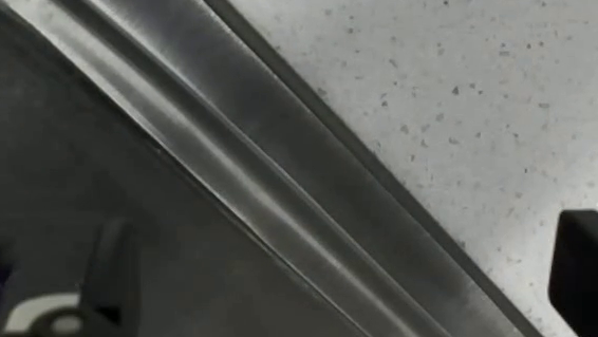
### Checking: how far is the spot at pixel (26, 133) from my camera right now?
approximately 36.9cm

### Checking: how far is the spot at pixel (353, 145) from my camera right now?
approximately 28.4cm

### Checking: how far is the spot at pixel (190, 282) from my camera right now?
approximately 42.9cm

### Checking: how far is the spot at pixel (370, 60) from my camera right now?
approximately 27.4cm

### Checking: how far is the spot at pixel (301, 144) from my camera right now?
approximately 27.5cm

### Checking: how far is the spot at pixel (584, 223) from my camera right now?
approximately 15.4cm

